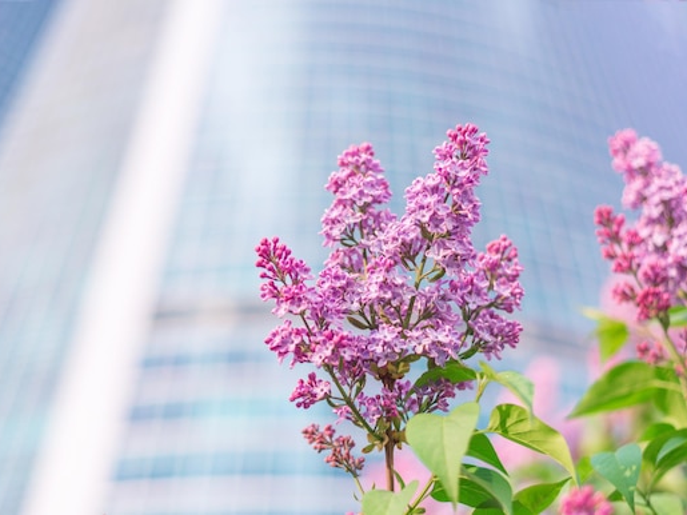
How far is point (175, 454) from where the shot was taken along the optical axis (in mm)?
42723

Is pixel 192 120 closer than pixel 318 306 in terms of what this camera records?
No

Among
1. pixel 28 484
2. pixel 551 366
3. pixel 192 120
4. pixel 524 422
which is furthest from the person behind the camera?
pixel 192 120

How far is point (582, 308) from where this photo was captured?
7.32 ft

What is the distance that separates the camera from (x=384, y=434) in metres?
1.35

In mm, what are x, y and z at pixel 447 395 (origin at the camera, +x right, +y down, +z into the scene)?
(153, 203, 1383)

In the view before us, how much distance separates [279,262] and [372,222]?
0.55 ft

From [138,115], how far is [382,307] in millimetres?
58359

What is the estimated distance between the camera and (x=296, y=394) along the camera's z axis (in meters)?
1.35

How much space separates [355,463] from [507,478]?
9.2 inches

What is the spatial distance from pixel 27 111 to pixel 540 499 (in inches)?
3166

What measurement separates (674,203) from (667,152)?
0.68 m

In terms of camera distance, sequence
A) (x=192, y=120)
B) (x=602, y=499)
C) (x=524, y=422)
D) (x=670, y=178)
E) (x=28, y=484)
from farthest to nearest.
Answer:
(x=192, y=120) → (x=28, y=484) → (x=670, y=178) → (x=524, y=422) → (x=602, y=499)

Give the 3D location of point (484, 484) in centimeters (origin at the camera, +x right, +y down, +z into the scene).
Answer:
(18, 30, 122)

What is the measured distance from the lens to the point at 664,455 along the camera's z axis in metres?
1.66

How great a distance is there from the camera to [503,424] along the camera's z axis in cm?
134

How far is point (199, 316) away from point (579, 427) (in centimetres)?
4421

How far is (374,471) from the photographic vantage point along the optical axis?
11.4 ft

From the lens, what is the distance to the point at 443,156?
1387 millimetres

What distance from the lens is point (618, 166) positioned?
2.07m

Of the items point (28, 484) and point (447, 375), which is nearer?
point (447, 375)

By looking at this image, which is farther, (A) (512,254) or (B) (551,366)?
(B) (551,366)

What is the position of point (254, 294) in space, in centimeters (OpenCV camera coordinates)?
(-453, 186, 4743)
